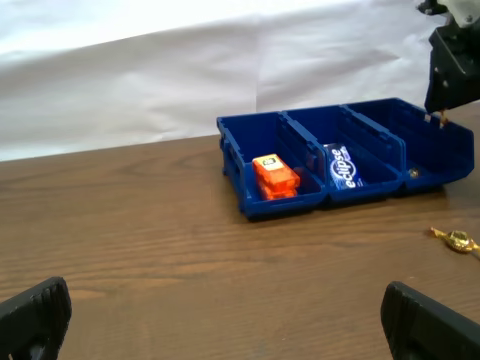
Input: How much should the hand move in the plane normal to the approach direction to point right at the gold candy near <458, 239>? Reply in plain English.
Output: The alignment correction needed for the gold candy near <458, 239> in gripper coordinates is 23.6 cm right and 13.0 cm down.
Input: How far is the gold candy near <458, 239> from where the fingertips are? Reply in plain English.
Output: The gold candy near <458, 239> is located 34.6 cm from the end effector's fingertips.
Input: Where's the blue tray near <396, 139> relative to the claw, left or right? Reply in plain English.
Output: To bring the tool in line with the blue tray near <396, 139>, nudge it right.
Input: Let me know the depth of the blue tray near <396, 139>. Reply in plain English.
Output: Along the camera's viewing axis, the blue tray near <396, 139> is 38.9 cm out.
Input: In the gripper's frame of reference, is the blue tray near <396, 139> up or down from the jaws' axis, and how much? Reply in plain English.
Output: For the arm to point straight at the blue tray near <396, 139>, its up/down shift in the end effector's frame is 5.5 cm down.
